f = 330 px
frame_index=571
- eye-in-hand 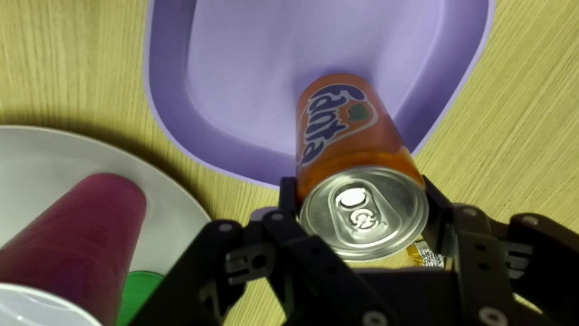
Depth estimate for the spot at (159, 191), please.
approx. 268mm
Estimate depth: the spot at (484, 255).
approx. 90mm
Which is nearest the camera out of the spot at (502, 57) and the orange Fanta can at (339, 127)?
the orange Fanta can at (339, 127)
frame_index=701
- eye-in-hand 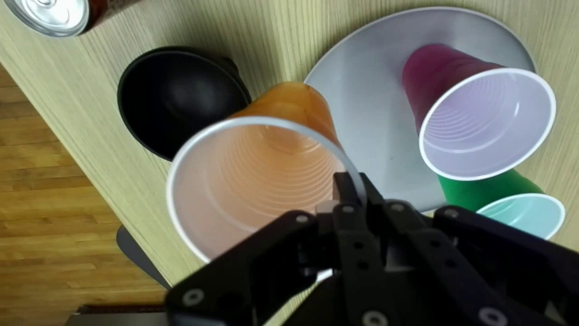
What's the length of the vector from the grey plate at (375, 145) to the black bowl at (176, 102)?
approx. 229mm
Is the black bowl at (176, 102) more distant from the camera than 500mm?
no
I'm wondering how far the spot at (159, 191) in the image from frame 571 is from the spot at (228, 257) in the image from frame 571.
approx. 184mm
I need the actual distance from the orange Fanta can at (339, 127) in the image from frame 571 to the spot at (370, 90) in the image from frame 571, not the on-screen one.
approx. 50mm
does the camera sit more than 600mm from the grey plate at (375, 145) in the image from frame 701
no
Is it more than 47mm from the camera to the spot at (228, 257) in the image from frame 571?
yes
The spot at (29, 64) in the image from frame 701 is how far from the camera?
approx. 341mm
